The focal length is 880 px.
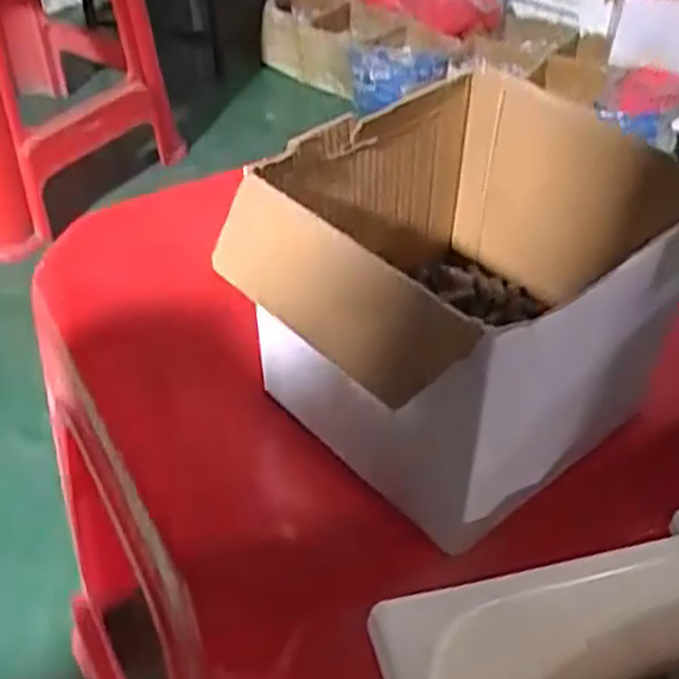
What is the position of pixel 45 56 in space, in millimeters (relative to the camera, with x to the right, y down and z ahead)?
(-640, -616, 1897)

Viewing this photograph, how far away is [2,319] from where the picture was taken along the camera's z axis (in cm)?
101.6

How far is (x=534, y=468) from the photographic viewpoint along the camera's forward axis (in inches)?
13.45

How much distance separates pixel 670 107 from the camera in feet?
3.823

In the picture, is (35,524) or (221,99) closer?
(35,524)

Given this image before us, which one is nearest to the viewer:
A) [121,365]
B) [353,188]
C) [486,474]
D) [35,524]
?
[486,474]

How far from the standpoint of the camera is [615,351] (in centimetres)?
32.9

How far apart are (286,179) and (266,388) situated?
10.1 cm

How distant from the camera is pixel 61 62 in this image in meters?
1.888

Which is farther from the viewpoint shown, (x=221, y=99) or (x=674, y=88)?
(x=221, y=99)

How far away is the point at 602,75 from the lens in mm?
1254

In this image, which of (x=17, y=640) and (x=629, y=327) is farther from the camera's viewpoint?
(x=17, y=640)

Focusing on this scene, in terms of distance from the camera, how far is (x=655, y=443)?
397mm

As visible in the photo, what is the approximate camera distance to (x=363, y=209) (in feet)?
1.278

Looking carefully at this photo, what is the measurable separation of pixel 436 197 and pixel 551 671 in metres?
0.215

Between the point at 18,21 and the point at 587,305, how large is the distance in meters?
1.799

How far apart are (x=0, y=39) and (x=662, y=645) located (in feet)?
5.890

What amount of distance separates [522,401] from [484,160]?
0.484 feet

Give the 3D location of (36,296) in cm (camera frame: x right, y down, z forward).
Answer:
(-17.2, -2.5, 49.5)

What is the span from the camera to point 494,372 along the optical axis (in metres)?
0.271

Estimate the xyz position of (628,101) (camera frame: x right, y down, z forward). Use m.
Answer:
(0.396, -0.327, 1.214)

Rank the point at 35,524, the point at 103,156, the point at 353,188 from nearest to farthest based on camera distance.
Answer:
the point at 353,188 < the point at 35,524 < the point at 103,156

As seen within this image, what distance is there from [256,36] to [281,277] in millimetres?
1073
